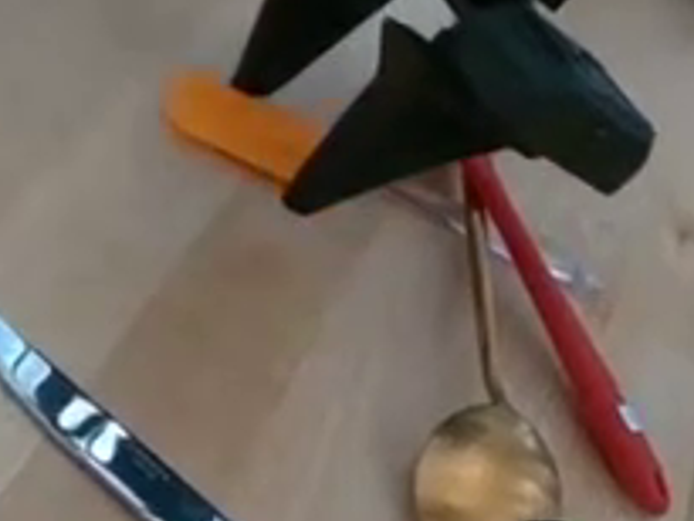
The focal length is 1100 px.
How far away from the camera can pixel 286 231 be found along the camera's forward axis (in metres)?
0.357

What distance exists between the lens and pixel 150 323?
1.012ft

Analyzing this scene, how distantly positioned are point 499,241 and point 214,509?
17.4 centimetres

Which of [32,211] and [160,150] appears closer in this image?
[32,211]

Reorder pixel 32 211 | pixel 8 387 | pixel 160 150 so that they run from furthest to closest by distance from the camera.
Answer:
pixel 160 150
pixel 32 211
pixel 8 387

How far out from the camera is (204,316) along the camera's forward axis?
319mm

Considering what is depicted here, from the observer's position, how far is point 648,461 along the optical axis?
13.97 inches

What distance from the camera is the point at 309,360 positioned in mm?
329

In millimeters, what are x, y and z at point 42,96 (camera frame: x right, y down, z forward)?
(-96, -51, 343)

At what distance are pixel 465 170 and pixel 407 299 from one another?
0.206 ft

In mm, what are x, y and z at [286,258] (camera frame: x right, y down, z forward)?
(-20, 0, 351)

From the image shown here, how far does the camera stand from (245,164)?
0.366 m

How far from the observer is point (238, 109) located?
14.85 inches

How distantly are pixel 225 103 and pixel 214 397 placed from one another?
0.386ft

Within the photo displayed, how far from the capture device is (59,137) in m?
0.336

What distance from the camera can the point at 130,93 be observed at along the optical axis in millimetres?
363

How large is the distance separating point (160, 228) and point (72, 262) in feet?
0.109

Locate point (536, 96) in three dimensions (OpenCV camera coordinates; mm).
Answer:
(45, -39, 275)

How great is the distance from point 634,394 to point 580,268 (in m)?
0.055

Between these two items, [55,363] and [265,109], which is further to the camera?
[265,109]

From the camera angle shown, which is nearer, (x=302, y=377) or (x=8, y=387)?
(x=8, y=387)

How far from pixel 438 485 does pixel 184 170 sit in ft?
0.421

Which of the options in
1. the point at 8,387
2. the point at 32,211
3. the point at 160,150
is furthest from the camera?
the point at 160,150
